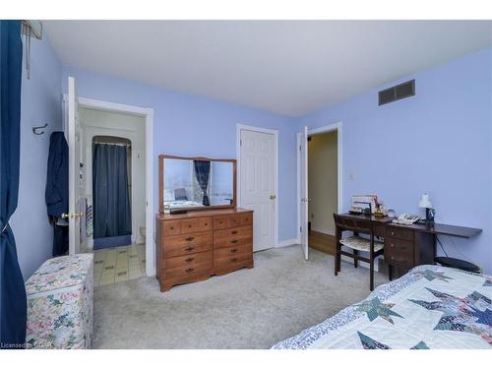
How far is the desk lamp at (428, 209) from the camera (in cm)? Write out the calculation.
Edge pixels: (422, 194), (433, 224)
True span across the line of sight ≈ 34.7 cm
Span in pixels = sqrt((433 - 422)^2 + (224 - 194)^2) = 32 px
Focal length ≈ 210 px
Depth = focal length * true span / span in pixels = 210 * 34.7 / 32 = 227.7 cm
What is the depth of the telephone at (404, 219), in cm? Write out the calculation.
Edge pixels: (394, 218), (419, 220)
True span across the line of sight ≈ 28.0 cm
Span in pixels = sqrt((419 - 394)^2 + (220 - 218)^2) = 25 px
Depth = focal length * true span / span in pixels = 210 * 28.0 / 25 = 235.2 cm
